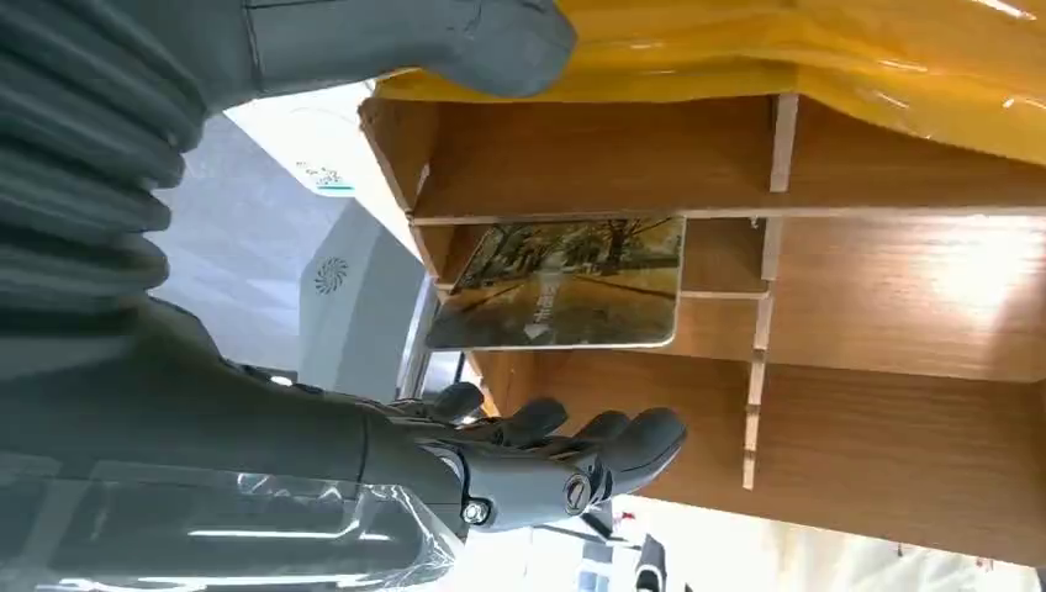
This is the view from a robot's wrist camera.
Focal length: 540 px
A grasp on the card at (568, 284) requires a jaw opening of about 4.7cm.
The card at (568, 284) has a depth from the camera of 10.6cm.
